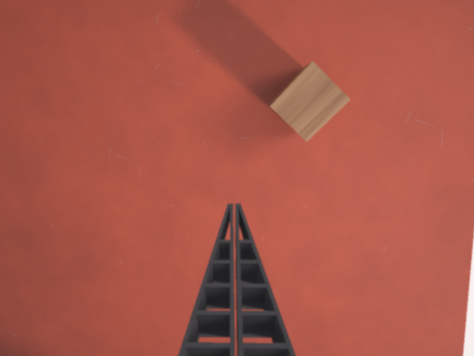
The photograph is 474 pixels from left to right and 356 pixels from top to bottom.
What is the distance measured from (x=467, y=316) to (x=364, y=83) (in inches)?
47.52

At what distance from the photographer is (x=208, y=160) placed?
0.312m

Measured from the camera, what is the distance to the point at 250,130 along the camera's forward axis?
0.299 metres

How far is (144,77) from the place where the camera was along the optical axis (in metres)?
0.295

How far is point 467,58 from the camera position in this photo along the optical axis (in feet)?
0.871

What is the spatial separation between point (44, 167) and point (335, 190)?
320 millimetres

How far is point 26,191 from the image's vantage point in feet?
1.126

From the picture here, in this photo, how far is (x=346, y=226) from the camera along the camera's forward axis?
0.317 metres

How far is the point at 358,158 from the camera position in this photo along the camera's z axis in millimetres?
297

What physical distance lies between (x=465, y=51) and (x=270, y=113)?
0.168 meters

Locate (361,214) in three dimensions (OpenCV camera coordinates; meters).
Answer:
(0.127, 0.037, 0.312)

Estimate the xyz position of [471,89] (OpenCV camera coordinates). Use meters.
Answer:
(0.203, -0.077, 0.272)

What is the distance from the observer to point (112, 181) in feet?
1.079

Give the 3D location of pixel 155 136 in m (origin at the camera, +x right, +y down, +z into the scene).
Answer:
(-0.085, -0.043, 0.310)

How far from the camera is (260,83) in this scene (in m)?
0.287
